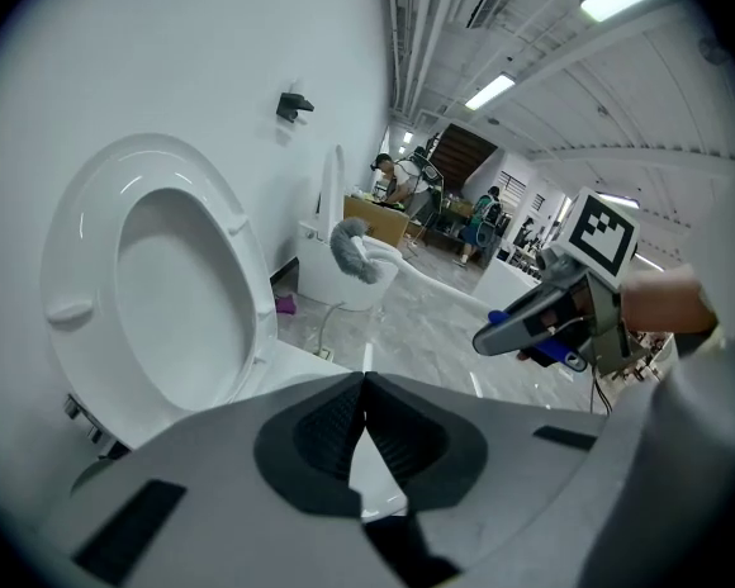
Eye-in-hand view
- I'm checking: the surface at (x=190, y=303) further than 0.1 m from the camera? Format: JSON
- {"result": true}
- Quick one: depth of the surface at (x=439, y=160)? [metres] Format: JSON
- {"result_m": 3.96}
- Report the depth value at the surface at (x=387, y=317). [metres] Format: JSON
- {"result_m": 1.41}
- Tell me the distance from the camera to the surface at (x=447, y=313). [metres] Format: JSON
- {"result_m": 1.75}
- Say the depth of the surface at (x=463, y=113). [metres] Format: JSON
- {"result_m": 2.52}
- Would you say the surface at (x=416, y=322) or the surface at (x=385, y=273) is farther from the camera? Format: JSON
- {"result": "surface at (x=416, y=322)"}
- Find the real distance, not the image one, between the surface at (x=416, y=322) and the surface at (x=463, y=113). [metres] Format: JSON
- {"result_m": 4.00}
